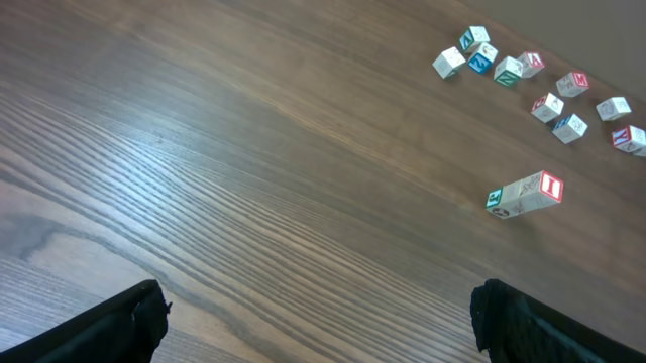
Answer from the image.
To be level with the tower, the gripper must still advance 26.9 centimetres.
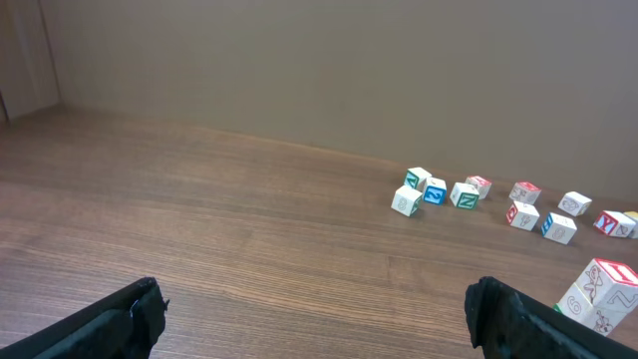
To be level with the tower at (600, 295), the gripper must still advance 12.8 centimetres.
